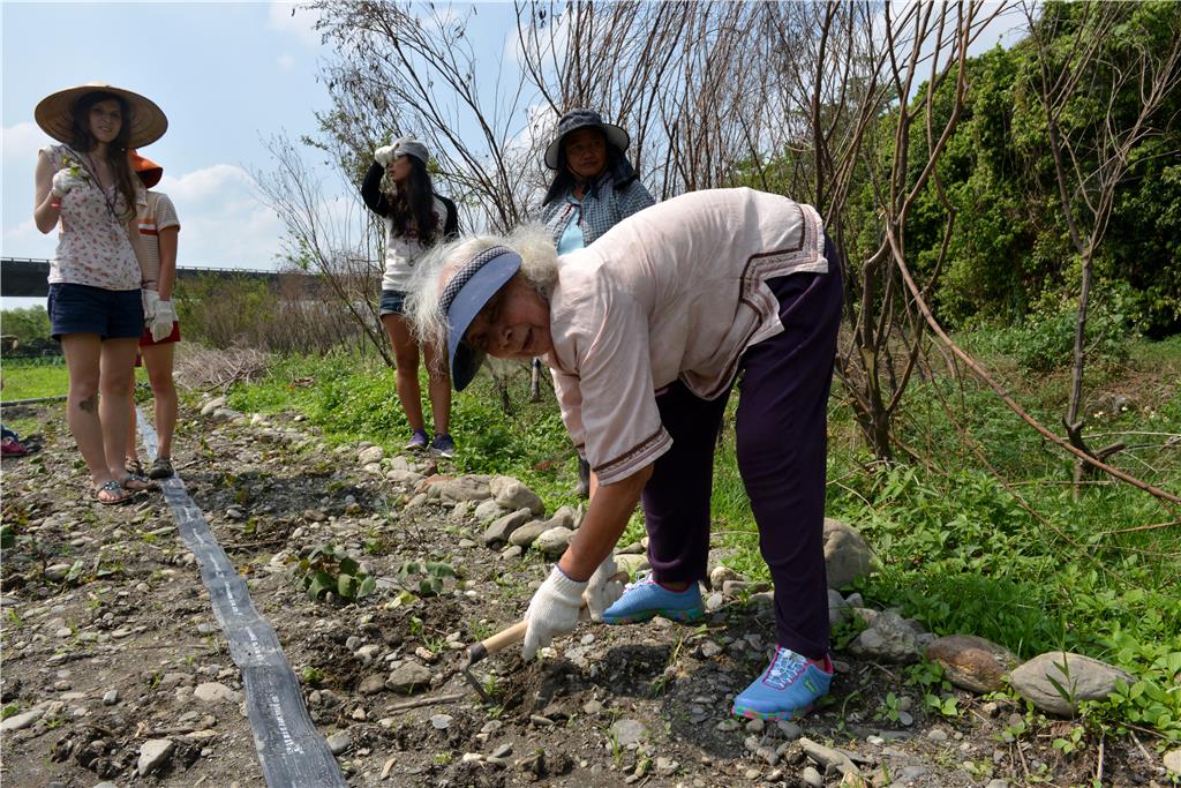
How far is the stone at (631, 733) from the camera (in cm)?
181.1
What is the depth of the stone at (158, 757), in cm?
174.2
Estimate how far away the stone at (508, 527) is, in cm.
301.6
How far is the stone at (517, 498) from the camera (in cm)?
327.9
